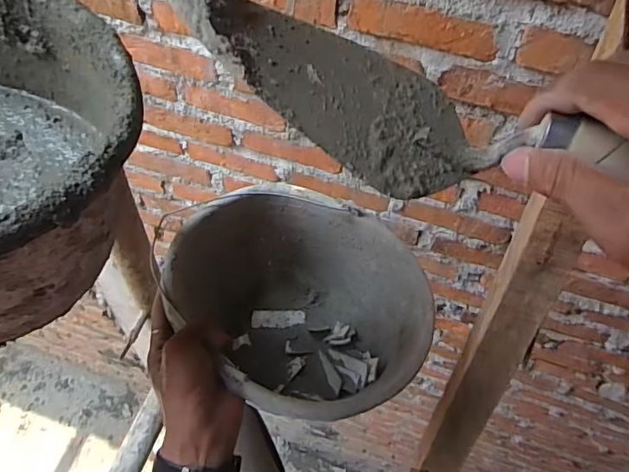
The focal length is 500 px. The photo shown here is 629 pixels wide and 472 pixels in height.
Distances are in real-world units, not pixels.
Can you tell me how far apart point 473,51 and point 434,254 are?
18.06 inches

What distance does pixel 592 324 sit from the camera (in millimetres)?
1045

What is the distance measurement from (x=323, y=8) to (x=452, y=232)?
0.480m

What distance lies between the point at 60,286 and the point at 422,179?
216mm

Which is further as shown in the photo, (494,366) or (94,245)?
(494,366)

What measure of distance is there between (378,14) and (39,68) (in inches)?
18.23

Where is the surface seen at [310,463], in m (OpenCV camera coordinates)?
(-0.022, 1.158, 2.548)

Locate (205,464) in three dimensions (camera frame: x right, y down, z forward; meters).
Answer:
(-0.082, 0.172, 0.376)

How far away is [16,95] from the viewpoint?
0.338 meters

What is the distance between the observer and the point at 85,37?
254mm

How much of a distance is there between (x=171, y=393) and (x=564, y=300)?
2.850 ft

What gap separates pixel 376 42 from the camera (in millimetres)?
694

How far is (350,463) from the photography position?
256.0cm

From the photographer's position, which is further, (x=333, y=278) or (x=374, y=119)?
(x=333, y=278)

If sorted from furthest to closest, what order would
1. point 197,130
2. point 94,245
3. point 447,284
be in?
point 447,284, point 197,130, point 94,245

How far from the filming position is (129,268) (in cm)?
53.6

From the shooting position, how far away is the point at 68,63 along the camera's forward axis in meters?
0.285

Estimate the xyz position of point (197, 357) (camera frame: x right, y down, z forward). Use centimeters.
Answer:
(-9.4, 9.7, 39.9)

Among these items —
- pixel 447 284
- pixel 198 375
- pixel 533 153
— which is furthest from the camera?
pixel 447 284

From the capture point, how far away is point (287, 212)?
1.810 ft

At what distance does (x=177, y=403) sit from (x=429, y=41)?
0.540m

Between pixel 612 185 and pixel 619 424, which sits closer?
pixel 612 185

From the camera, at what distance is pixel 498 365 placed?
1.594 feet
